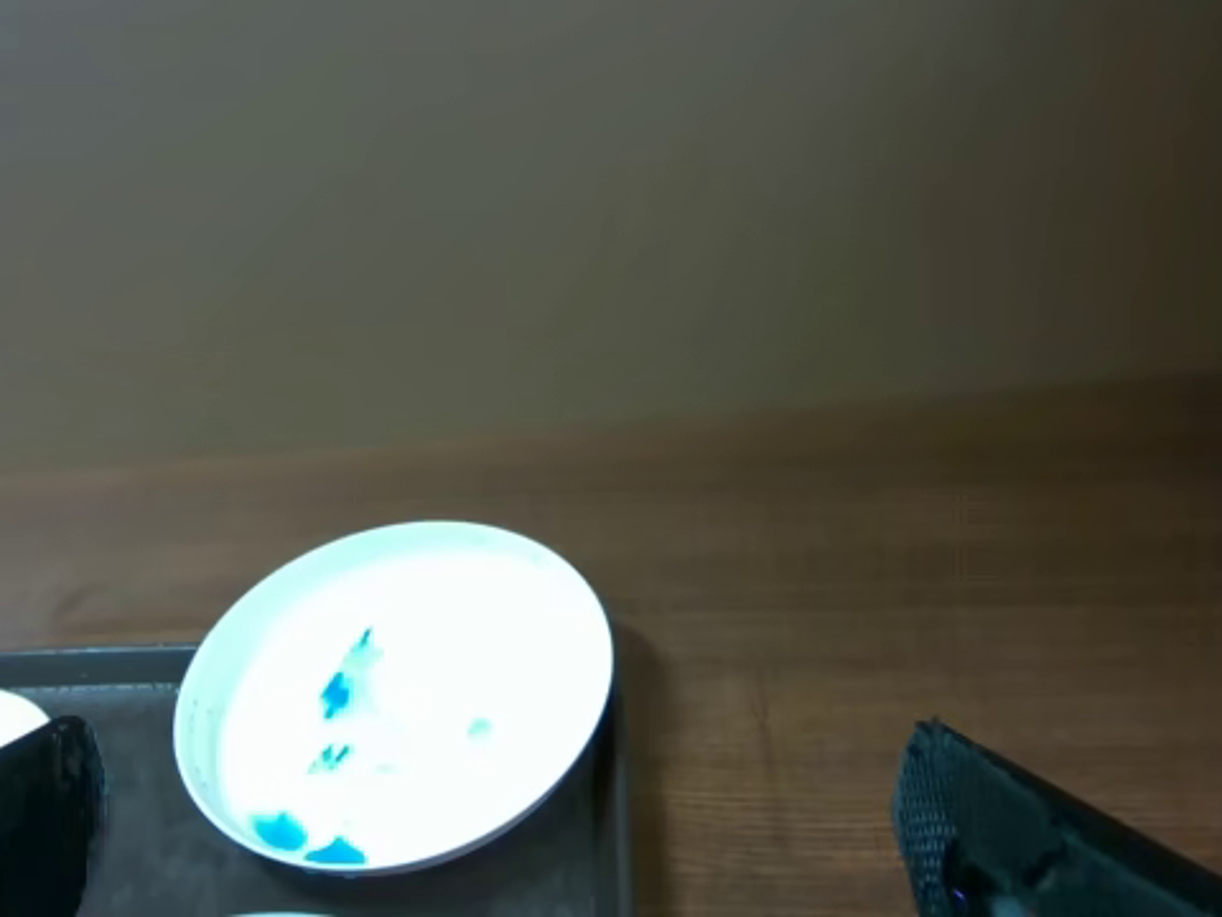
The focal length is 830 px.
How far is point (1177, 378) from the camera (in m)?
0.564
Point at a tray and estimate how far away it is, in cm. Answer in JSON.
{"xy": [176, 869], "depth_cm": 30.2}
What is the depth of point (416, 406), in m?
0.628
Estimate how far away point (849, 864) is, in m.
0.272
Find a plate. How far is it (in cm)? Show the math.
Location: (400, 673)
Edges: (195, 798), (593, 599)
Size in the image = √((593 - 195)² + (798 - 599)²) = 445 px
Real size ≈ 17.6 cm
Depth = focal length × real size / size in the image = 830 × 17.6 / 445 = 32.8 cm
